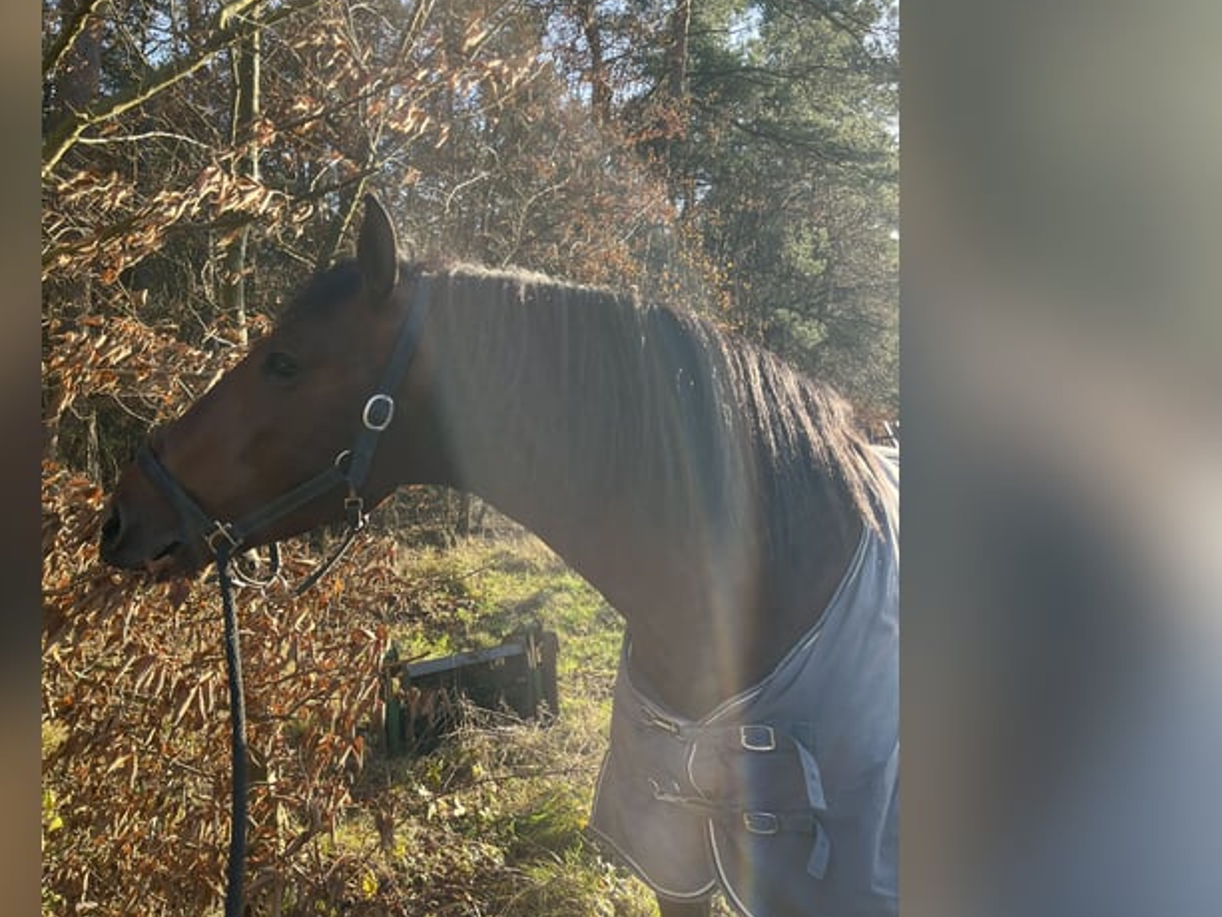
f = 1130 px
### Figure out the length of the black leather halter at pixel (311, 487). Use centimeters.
Roughly 52.3 centimeters.

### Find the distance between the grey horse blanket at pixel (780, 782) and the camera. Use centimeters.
Approximately 173.2 centimeters.

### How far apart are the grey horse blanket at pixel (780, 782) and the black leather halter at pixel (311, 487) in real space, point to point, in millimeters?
That's roughly 851 millimeters.

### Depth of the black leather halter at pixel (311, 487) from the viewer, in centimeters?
It's 176.5 centimeters away.

